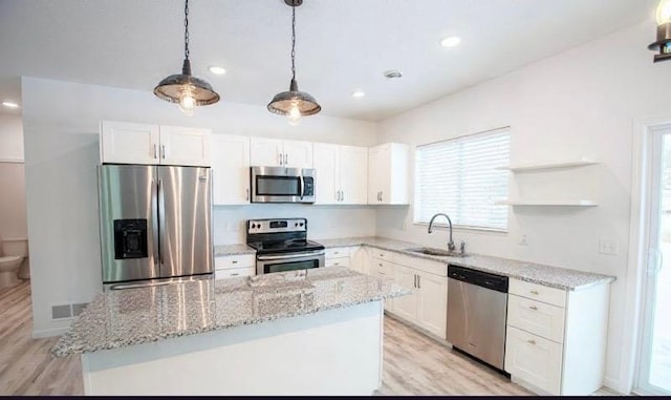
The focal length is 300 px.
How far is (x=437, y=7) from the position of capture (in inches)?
78.0

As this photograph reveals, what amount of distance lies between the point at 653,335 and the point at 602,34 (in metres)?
2.25

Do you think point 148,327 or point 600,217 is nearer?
point 148,327

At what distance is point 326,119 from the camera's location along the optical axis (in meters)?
4.61

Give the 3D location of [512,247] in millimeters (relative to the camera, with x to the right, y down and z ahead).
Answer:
(1741, 465, 3004)

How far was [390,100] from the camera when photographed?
3.88 metres

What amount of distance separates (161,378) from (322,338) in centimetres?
87

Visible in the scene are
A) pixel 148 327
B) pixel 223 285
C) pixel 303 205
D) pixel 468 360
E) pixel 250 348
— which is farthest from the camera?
pixel 303 205

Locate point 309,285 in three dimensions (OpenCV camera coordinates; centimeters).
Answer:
(-17, 57, 203)

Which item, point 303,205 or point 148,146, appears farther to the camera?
point 303,205

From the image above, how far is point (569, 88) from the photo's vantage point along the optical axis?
2.56 m

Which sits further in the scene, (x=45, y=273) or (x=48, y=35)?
(x=45, y=273)

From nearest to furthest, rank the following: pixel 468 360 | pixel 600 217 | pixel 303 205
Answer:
1. pixel 600 217
2. pixel 468 360
3. pixel 303 205

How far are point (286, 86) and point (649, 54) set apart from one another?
3.03 metres

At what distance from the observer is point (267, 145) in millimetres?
3826

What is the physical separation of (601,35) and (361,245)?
3.12m

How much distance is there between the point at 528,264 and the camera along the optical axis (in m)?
2.80

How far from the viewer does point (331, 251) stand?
13.0 ft

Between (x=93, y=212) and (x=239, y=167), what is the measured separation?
165 centimetres

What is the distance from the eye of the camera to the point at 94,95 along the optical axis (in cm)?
337

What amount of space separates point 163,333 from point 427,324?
2.73 meters

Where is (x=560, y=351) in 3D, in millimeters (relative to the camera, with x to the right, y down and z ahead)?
(1592, 1069, 2158)

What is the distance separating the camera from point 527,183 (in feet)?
9.41
